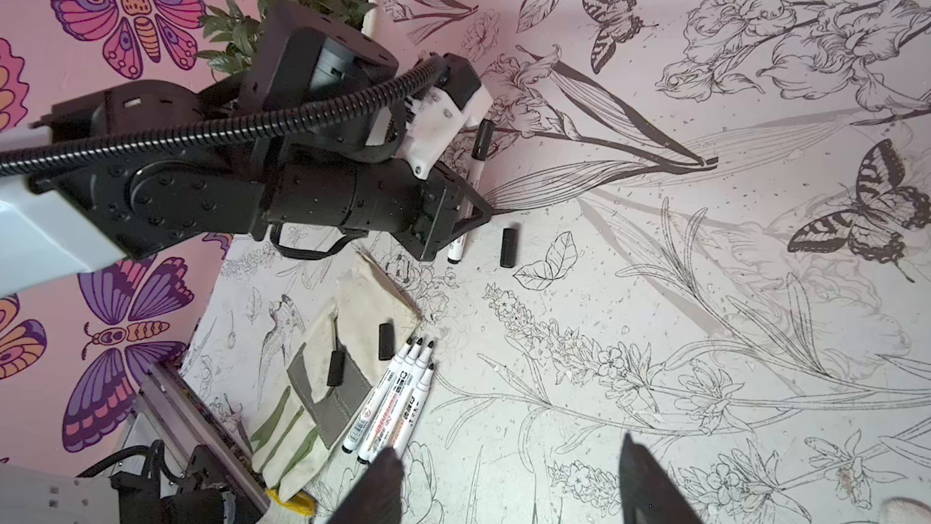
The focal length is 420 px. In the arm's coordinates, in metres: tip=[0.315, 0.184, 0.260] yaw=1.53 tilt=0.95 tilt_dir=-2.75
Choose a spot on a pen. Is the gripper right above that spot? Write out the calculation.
Pen: at (476, 166)
Spot straight below the gripper: (679, 423)
Gap right in the picture ≈ -0.154 m
Gap up in the picture ≈ 0.220 m
Picture right, in the arm's axes = (cos(yaw), sin(yaw)) = (cos(1.53), sin(1.53)) = (0.041, 0.999)
Picture up, in the arm's axes = (-sin(yaw), cos(yaw)) = (-0.999, 0.041)
Move = gap right * picture right + gap up * picture up = -0.154 * (0.041, 0.999) + 0.220 * (-0.999, 0.041) = (-0.226, -0.145) m
New position = tip + move = (0.315, 0.184) + (-0.226, -0.145) = (0.089, 0.039) m
Length of the move = sqrt((-0.226)^2 + (-0.145)^2) = 0.269 m
Lined up (within 0.02 m)? 0.269 >= 0.02, so no
